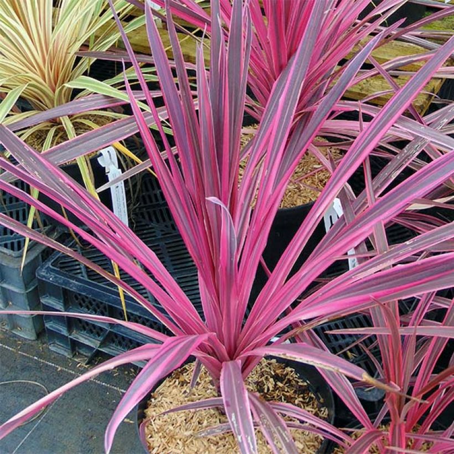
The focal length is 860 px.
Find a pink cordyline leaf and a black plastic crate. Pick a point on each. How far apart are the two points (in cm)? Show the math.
Pink cordyline leaf: at (317, 360), depth ≈ 78.9 cm
Black plastic crate: at (104, 294), depth ≈ 120.5 cm
Gap in the image plane ≈ 25.7 cm
Depth gap = 120.5 − 78.9 = 41.6 cm
Straight-line distance = √(gap in the image plane² + depth gap²) = √(25.7² + 41.6²) = 48.9 cm
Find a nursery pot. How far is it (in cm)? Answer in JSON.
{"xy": [301, 371], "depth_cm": 105.7}
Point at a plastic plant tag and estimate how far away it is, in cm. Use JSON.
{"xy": [117, 188], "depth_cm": 116.7}
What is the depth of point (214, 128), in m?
0.92
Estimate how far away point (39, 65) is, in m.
1.26
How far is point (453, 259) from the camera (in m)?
0.80
